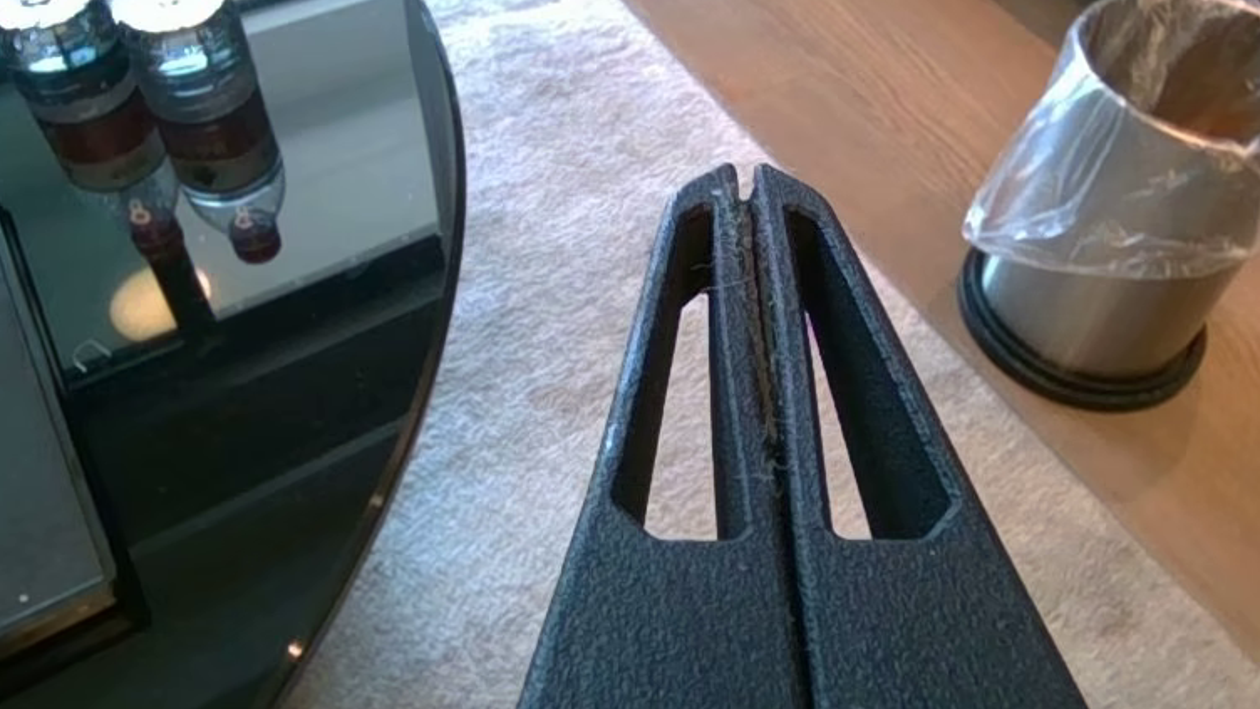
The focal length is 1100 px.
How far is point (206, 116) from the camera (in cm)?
52.2
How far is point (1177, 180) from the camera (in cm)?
76.8
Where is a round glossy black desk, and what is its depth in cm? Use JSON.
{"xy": [314, 64], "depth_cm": 55.1}
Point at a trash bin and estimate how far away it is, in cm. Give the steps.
Pixel: (1155, 195)
Endpoints: (1047, 87), (1250, 257)
Span in pixels = sqrt((1250 - 1047)^2 + (257 - 87)^2) = 265 px
Real span: about 18.6 cm
Distance = focal length * real span / span in pixels = 1100 * 18.6 / 265 = 77.2 cm
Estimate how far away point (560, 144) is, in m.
1.165
